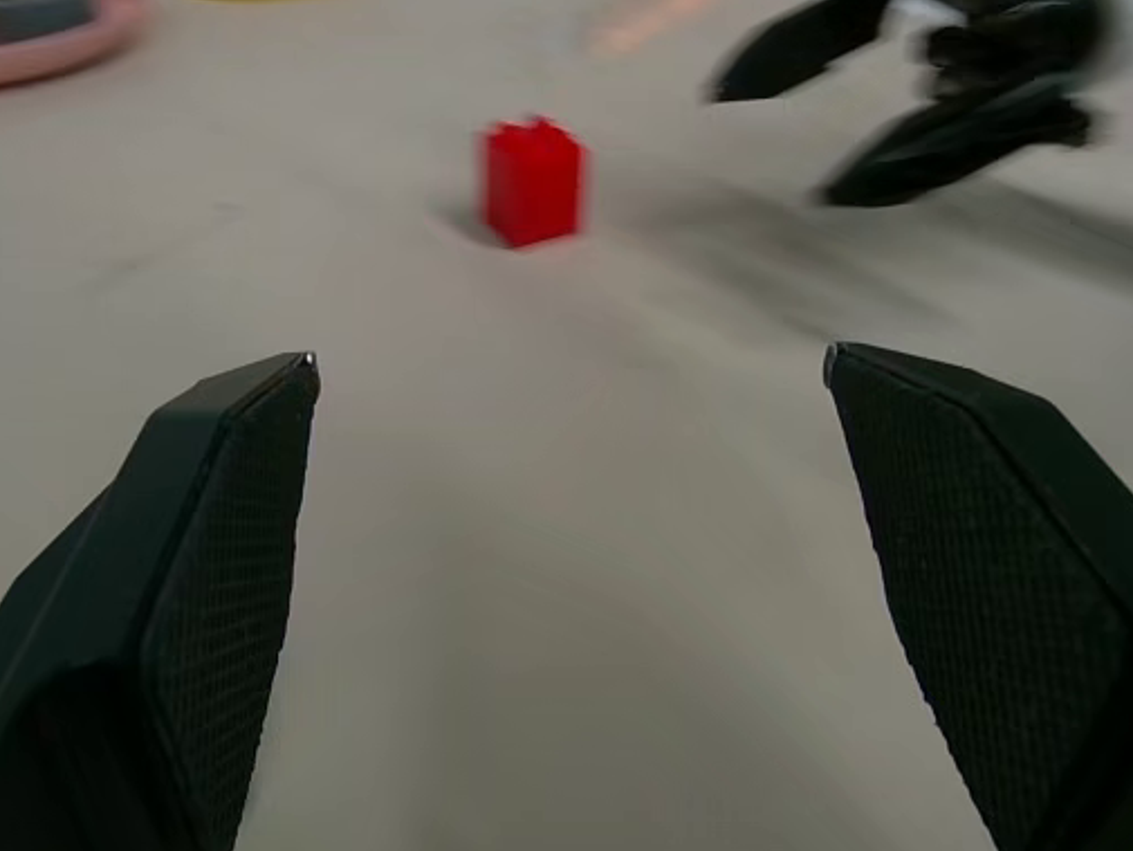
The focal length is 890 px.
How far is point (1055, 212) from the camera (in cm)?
36.1
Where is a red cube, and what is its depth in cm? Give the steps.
Pixel: (532, 169)
Endpoints: (533, 120), (533, 243)
Apparent size = 243 - 120 = 123 px
Actual size ≈ 4.8 cm
Depth = focal length · actual size / apparent size = 890 · 4.8 / 123 = 34.7 cm
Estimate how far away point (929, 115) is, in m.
0.28
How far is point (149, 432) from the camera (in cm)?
7.5
